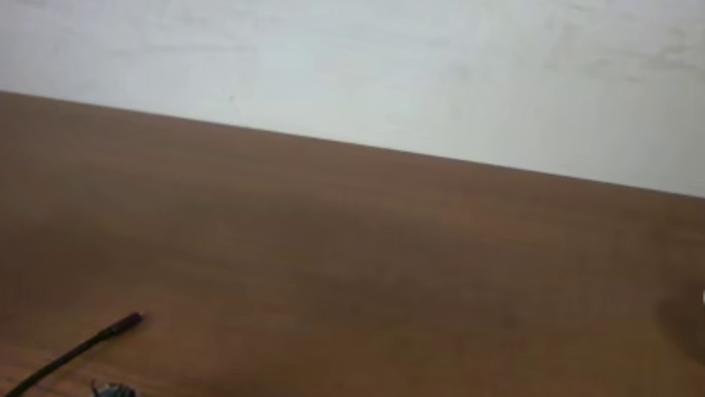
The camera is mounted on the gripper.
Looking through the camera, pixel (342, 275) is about 0.430 m away.
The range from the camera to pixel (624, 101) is 0.554 m.
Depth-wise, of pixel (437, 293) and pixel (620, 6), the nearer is pixel (437, 293).
